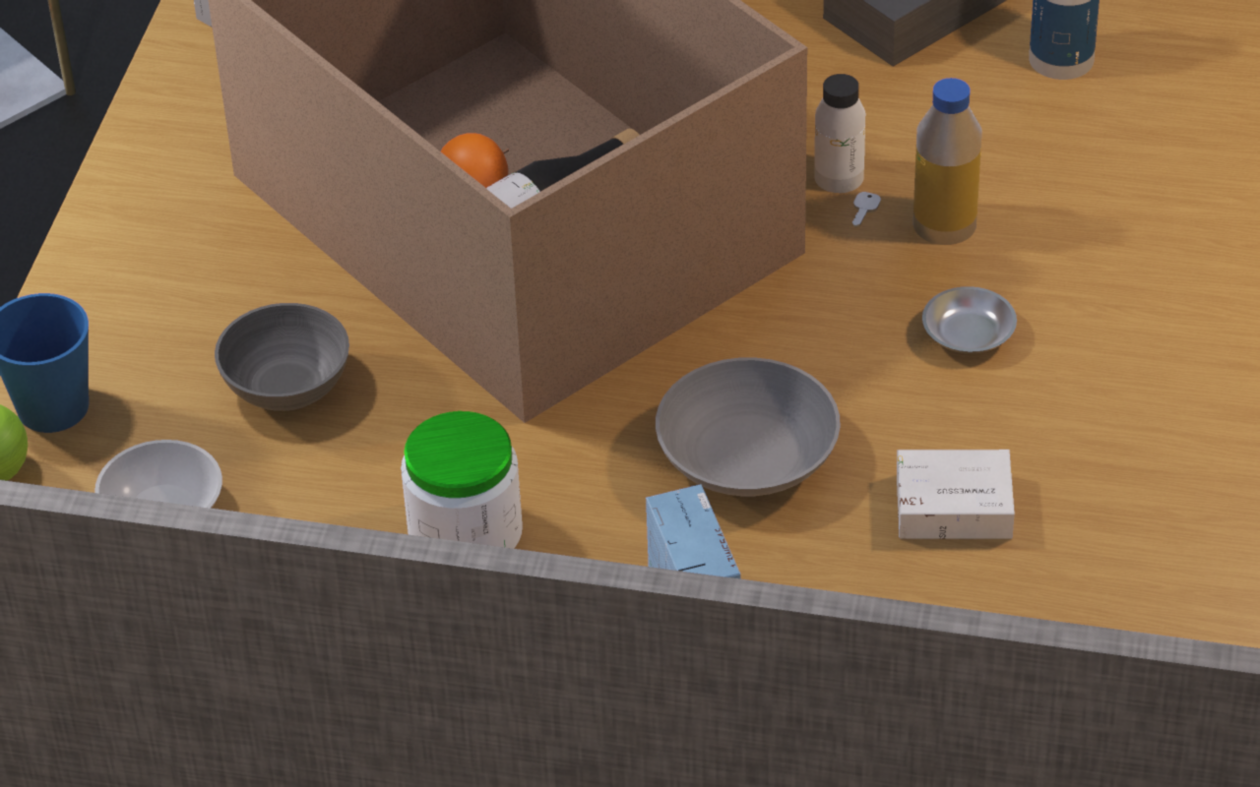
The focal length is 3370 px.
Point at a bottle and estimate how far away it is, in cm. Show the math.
Position in the image: (947, 166)
Opposite edges: (916, 159), (980, 163)
Size in pixels = √((980 − 916)² + (163 − 159)²) = 64 px
Real size ≈ 5.2 cm
Distance from the camera = focal length × real size ÷ size in pixels = 3370 × 5.2 ÷ 64 = 273.8 cm
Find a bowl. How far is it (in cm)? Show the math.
Position in the image: (969, 320)
Opposite edges: (922, 320), (1016, 320)
Size in pixels = 1016 − 922 = 94 px
Real size ≈ 7.5 cm
Distance from the camera = focal length × real size ÷ size in pixels = 3370 × 7.5 ÷ 94 = 268.9 cm
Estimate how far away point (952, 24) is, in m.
3.00
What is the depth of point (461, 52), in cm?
299.8
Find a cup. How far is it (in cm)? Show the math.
Position in the image: (45, 360)
Opposite edges: (44, 293), (44, 432)
Size in pixels = 432 − 293 = 139 px
Real size ≈ 11.0 cm
Distance from the camera = focal length × real size ÷ size in pixels = 3370 × 11.0 ÷ 139 = 266.7 cm
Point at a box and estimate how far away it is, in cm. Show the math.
Position in the image: (955, 494)
Opposite edges: (898, 494), (1012, 494)
Size in pixels = 1012 − 898 = 114 px
Real size ≈ 8.7 cm
Distance from the camera = focal length × real size ÷ size in pixels = 3370 × 8.7 ÷ 114 = 257.2 cm
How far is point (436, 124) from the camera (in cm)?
293.6
